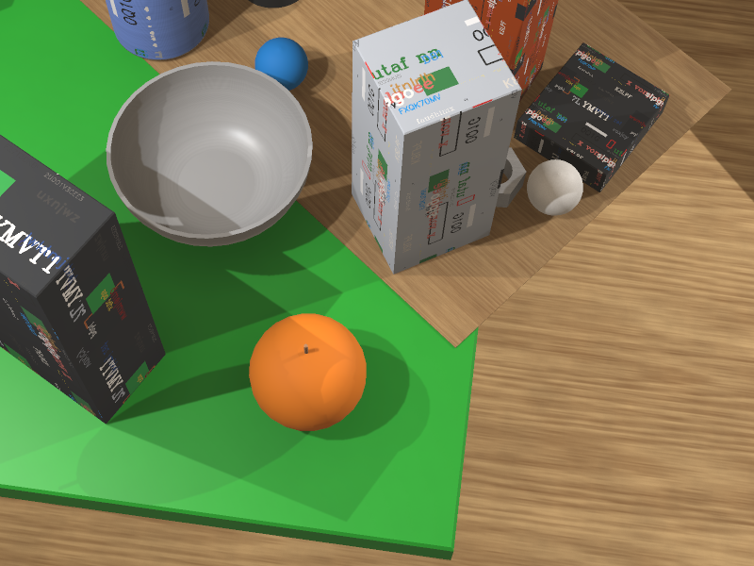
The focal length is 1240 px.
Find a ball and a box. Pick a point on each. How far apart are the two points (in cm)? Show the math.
Ball: at (283, 61), depth ~ 90.4 cm
Box: at (591, 115), depth ~ 90.4 cm
Difference across the image ~ 22.9 cm
Depth difference = 90.4 - 90.4 = 0.0 cm
Distance = sqrt(difference across the image**2 + depth difference**2) = sqrt(22.9**2 + 0.0**2) = 22.9 cm
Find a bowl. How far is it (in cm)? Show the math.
Location: (209, 153)
Edges: (106, 153), (311, 153)
Size in pixels = 311 - 106 = 205 px
Actual size ~ 14.1 cm
Distance from the camera = focal length * actual size / size in pixels = 1240 * 14.1 / 205 = 85.3 cm
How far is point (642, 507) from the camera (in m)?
1.59
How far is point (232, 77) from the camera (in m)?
0.89
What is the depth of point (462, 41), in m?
0.73
